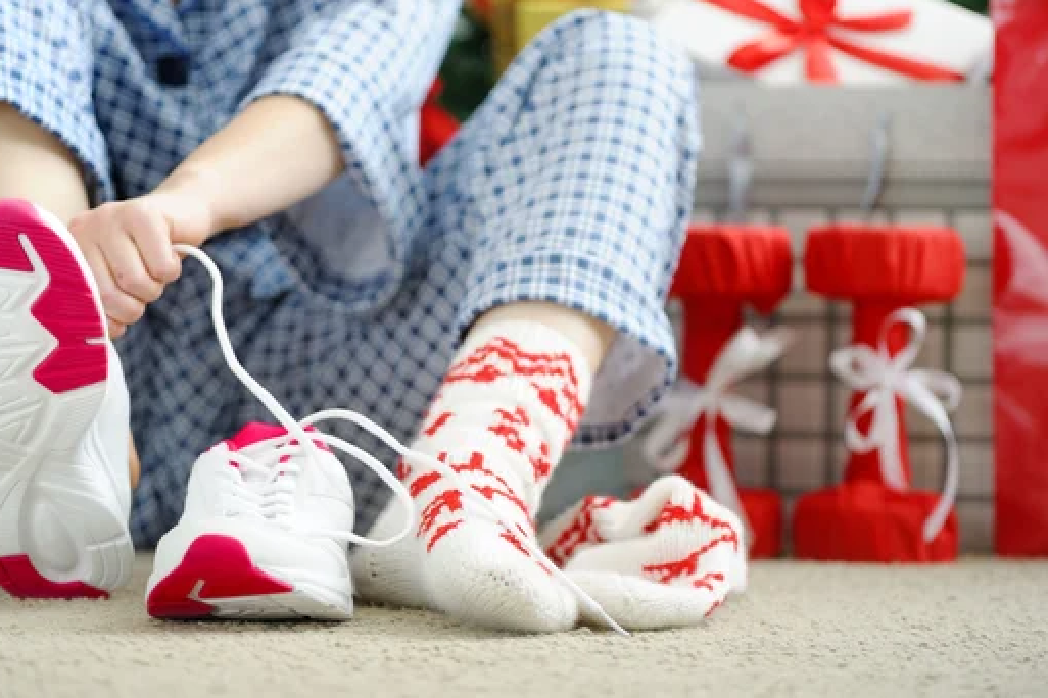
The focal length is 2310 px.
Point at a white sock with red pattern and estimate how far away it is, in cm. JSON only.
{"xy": [503, 466], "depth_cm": 147.5}
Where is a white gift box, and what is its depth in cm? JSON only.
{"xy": [836, 50], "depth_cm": 213.0}
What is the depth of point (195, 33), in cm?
181.5
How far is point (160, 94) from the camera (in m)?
1.764
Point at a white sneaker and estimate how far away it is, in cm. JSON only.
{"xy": [29, 405], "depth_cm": 139.9}
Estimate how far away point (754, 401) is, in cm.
201.7
